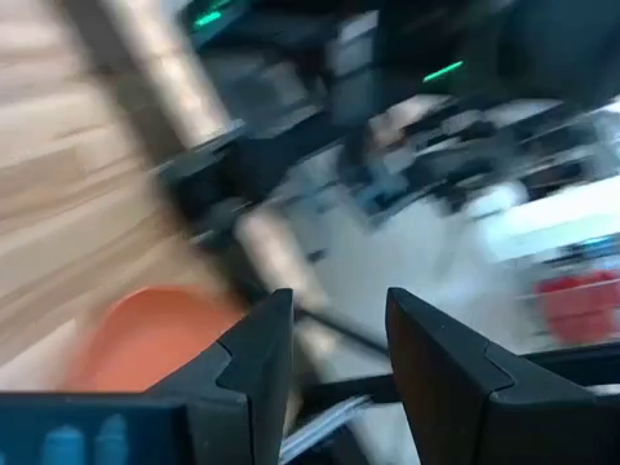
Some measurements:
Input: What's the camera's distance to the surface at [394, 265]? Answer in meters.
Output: 2.998 m
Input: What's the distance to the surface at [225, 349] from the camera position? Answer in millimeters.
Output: 71 mm
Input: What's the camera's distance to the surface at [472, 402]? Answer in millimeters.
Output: 63 mm
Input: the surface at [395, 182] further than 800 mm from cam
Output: Yes
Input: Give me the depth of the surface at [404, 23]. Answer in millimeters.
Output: 294 mm
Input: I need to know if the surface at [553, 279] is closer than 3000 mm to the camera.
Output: No
